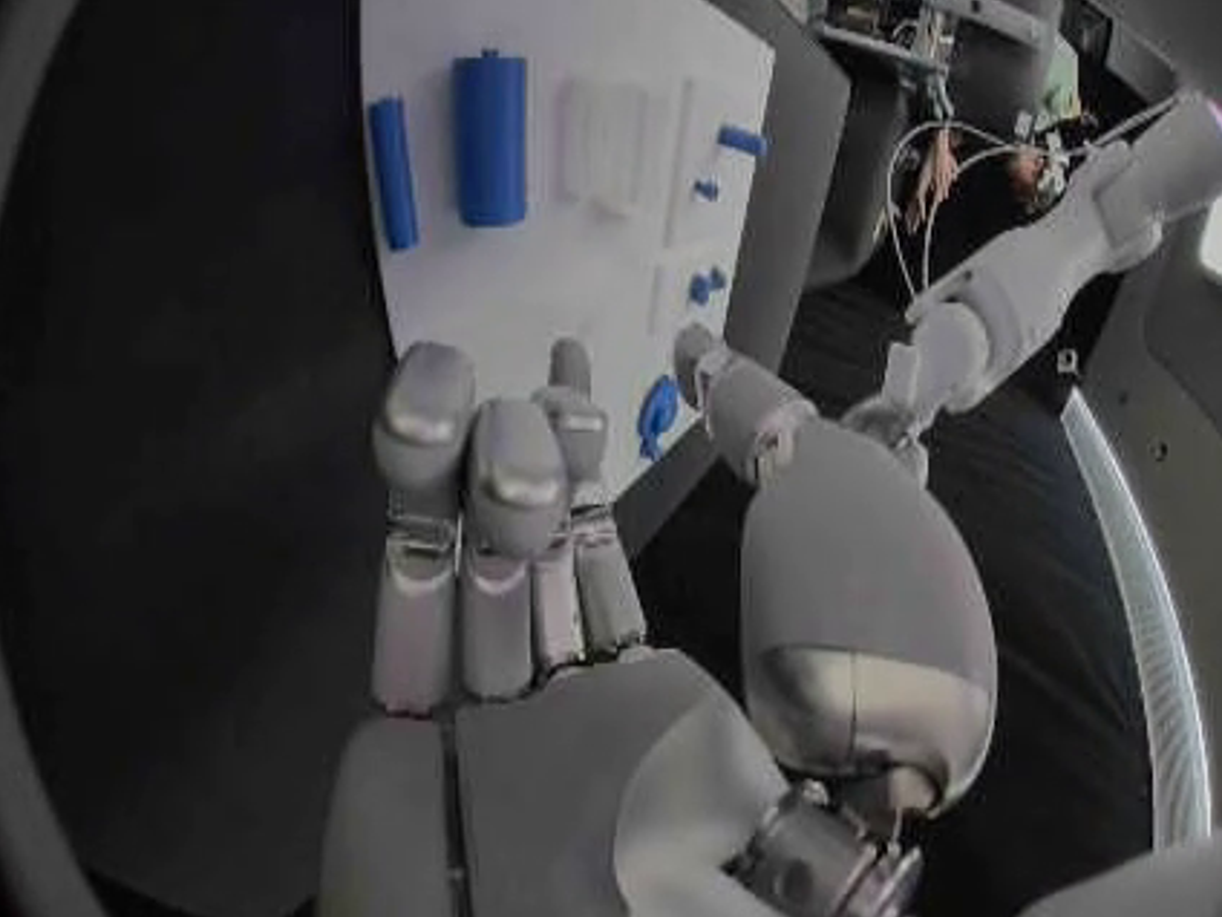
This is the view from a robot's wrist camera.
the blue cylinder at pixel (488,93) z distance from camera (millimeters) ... 122
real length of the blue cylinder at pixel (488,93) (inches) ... 2.3
